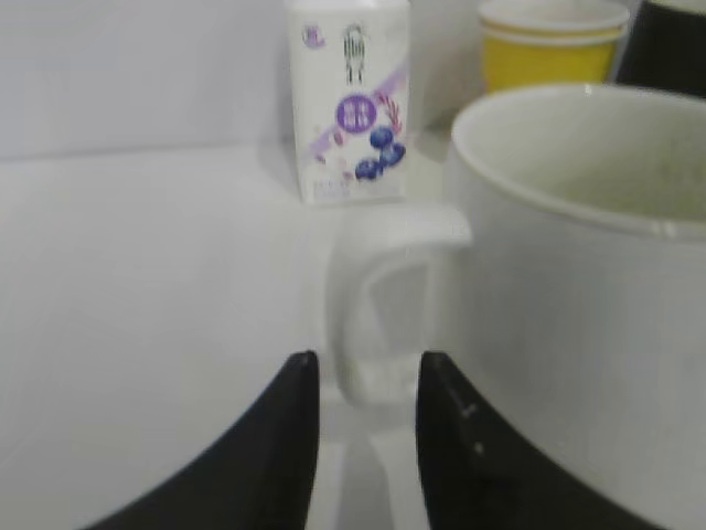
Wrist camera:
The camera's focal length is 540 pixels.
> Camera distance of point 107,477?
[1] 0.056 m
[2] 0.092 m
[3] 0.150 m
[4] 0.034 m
3
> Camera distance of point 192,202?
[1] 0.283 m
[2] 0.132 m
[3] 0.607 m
1
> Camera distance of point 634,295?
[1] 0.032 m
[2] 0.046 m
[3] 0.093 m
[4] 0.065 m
3
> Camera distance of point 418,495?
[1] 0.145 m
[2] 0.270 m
1
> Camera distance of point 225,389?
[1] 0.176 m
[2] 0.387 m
1
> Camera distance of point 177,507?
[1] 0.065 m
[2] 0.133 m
1
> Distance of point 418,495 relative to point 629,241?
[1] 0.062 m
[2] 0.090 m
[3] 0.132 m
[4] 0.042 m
2
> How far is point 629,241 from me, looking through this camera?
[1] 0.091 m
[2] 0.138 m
1
